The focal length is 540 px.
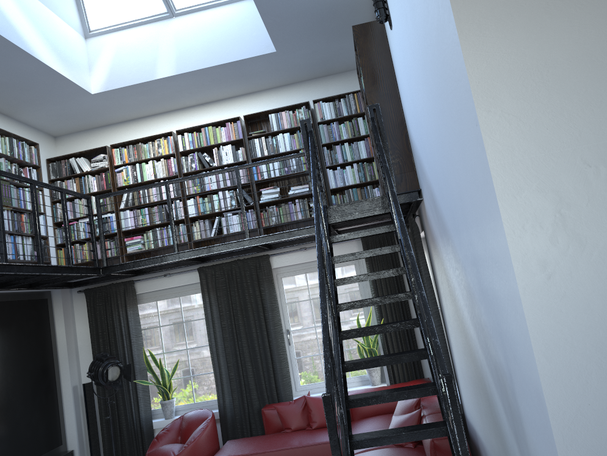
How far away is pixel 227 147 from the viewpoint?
6.81m

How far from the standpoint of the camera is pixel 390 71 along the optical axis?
4.83m

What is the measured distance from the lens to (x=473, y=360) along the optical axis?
3590mm

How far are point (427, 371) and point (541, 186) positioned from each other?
483 cm

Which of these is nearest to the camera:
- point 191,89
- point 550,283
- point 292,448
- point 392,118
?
point 550,283

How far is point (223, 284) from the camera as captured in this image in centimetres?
683

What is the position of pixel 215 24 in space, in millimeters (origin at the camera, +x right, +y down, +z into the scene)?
(-1017, -2346, 6149)

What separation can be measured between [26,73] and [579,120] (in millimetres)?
5350

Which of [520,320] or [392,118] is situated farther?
[392,118]

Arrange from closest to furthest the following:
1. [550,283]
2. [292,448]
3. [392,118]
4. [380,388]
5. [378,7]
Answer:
1. [550,283]
2. [378,7]
3. [392,118]
4. [292,448]
5. [380,388]

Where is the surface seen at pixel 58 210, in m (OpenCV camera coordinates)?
(-3.18, -0.23, 7.04)

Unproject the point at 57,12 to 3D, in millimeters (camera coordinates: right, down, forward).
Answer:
(-2663, -2326, 5768)

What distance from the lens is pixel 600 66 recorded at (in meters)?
2.06

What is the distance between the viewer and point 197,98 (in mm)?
6954

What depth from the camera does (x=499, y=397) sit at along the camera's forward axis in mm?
2920

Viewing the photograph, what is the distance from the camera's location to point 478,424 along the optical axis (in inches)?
158

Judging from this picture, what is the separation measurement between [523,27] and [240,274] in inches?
203

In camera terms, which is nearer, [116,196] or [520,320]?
[520,320]

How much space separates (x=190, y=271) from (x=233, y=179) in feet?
4.27

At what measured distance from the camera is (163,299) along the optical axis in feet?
23.4

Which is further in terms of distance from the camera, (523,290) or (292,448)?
(292,448)

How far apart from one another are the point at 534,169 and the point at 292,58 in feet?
15.3

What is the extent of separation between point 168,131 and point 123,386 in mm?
3328
